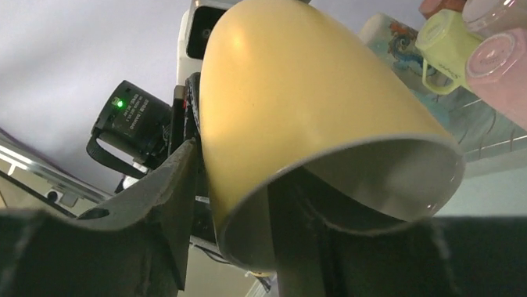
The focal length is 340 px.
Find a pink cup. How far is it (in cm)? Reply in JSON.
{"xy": [514, 69], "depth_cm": 29.0}
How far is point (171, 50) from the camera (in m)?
0.767
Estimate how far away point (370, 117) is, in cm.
8.6
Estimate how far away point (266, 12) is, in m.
0.135
